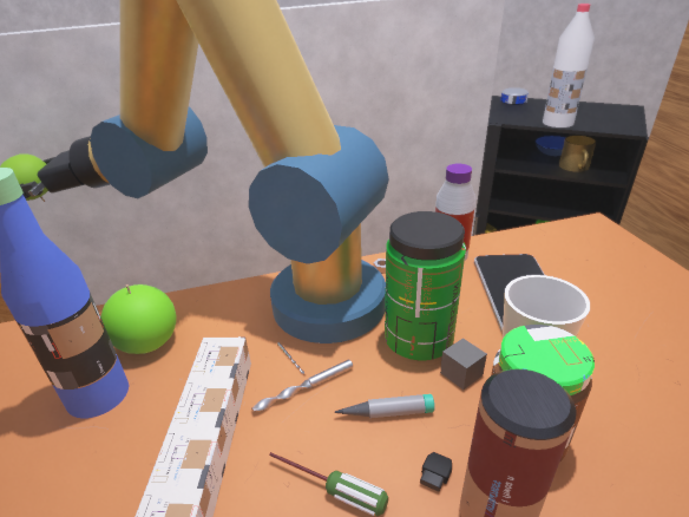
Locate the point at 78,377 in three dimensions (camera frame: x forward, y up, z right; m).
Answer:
(0.421, -0.105, -0.236)

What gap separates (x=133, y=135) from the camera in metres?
0.59

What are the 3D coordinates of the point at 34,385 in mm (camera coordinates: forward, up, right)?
(485, -130, -317)

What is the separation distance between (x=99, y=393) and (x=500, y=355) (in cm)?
35.5

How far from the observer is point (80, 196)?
0.88 m

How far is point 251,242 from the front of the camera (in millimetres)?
1018

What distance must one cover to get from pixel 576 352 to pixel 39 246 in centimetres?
41.3

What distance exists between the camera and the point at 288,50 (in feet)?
1.41

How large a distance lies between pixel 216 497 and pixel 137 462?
0.09m

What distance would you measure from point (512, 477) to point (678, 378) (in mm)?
282

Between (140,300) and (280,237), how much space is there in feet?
0.52

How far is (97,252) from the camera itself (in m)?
0.94

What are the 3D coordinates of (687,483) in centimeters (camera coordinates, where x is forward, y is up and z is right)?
(37.7, -17.5, 26.6)

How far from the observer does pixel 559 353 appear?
359 millimetres

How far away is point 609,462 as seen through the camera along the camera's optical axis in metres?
0.40

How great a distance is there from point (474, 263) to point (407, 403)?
0.26m

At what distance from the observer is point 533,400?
0.28 m

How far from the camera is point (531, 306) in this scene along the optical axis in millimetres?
467
